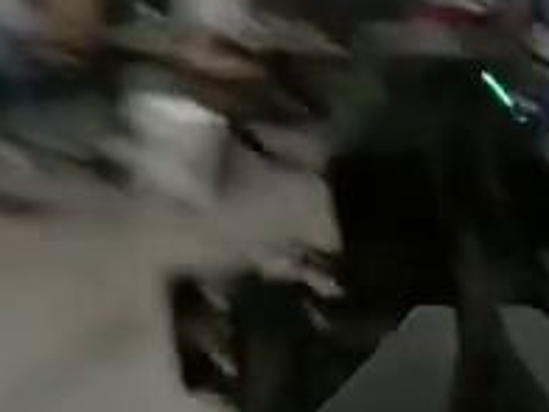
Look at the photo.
how far away is the spot at [107, 360] from the camera in this shot
[feet] A rough figure will do.
10
Compute the norm of the vector from the spot at [247, 172] to the spot at [200, 362]. [feet] A rough figure will do.
17
Camera distance of the spot at [49, 49] in feet? A rough figure will do.
18
The spot at [275, 161] — depth in feet? A rough figure will do.
18
Which of the spot at [474, 231] and the spot at [513, 318] is at the greater distance from the camera?
spot at [474, 231]
How far do you reckon the spot at [474, 231] is from the spot at [275, 161] in feet? A rough figure will do.
17
Report the depth value at the spot at [247, 172]. [feet] A rough figure will do.
18
